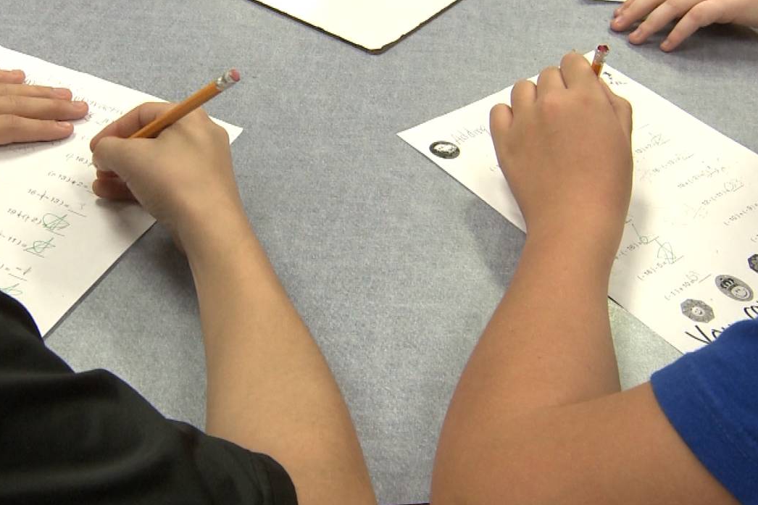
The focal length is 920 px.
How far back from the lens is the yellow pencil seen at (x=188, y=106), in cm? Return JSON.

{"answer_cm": 52}

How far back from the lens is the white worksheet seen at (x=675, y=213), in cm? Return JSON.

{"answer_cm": 56}

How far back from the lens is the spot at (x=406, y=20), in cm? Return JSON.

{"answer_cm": 68}

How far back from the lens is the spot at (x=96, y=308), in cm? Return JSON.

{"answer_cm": 48}

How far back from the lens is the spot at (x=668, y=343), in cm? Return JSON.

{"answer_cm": 49}

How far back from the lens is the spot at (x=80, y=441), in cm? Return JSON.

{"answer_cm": 35}

